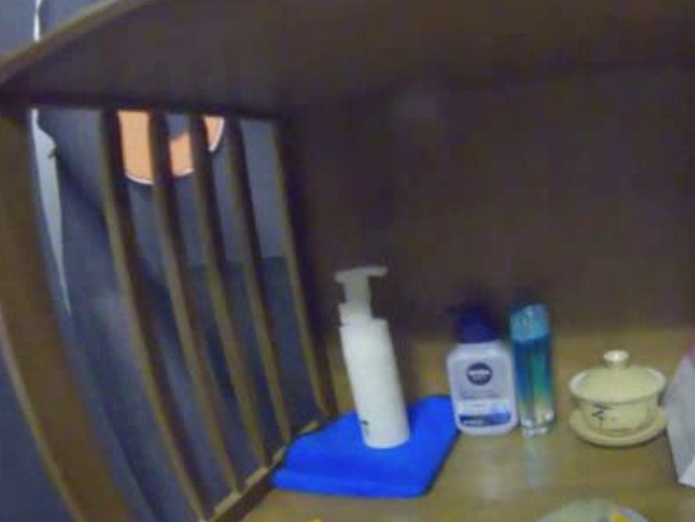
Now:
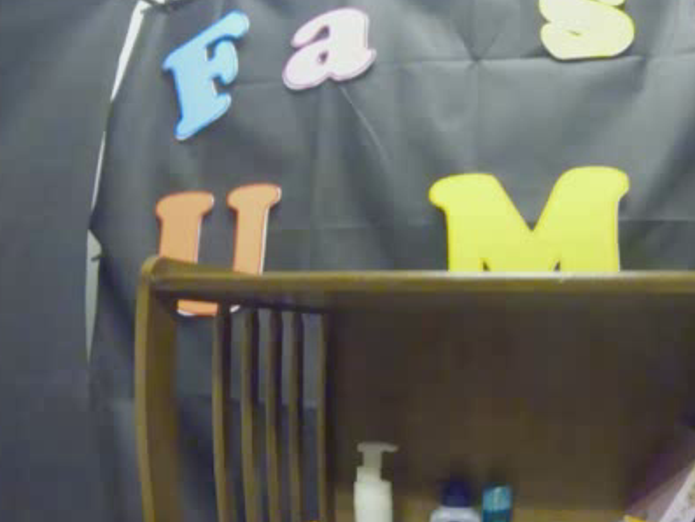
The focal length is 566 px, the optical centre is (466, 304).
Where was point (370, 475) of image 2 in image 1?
[358, 314]
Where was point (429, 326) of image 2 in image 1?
[408, 110]
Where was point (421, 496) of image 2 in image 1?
[429, 335]
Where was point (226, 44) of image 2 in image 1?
out of view
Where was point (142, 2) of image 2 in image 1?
out of view
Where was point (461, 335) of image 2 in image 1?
[451, 119]
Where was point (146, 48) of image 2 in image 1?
out of view
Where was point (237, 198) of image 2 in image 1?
hidden
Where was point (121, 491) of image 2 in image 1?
[120, 402]
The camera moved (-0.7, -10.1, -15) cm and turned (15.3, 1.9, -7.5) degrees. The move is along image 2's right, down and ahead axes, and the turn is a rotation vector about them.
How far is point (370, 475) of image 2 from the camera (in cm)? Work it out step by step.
In image 1: (358, 314)
Lens distortion: too large to triangulate
Depth by eye ≈ 60.1 cm
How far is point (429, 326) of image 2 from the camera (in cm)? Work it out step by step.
In image 1: (408, 110)
Lens distortion: too large to triangulate
Depth by eye ≈ 67.4 cm
